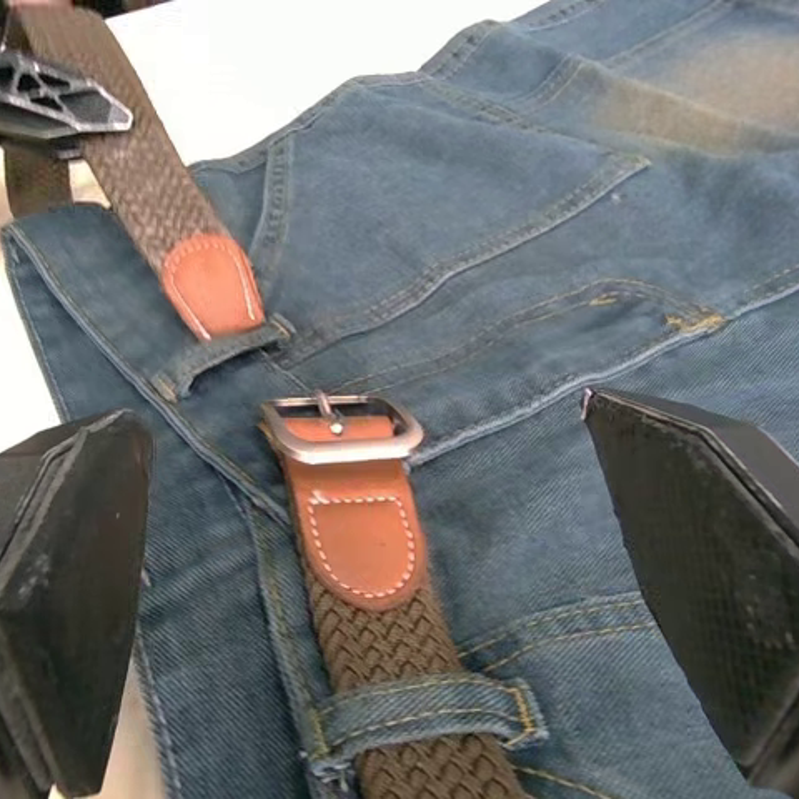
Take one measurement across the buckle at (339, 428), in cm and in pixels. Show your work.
Real size ≈ 4.3 cm
Edge pixels: (265, 428), (421, 428)
Size in the image = 421 - 265 = 156 px
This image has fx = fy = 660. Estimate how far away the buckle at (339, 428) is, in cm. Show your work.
Depth = focal length × real size / size in the image = 660 × 4.3 / 156 = 18.2 cm
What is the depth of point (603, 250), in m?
0.243
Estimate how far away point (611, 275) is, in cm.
23.3
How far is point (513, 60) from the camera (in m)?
0.353
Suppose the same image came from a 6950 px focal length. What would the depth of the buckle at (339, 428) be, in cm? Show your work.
Depth = focal length × real size / size in the image = 6950 × 4.3 / 156 = 191.6 cm
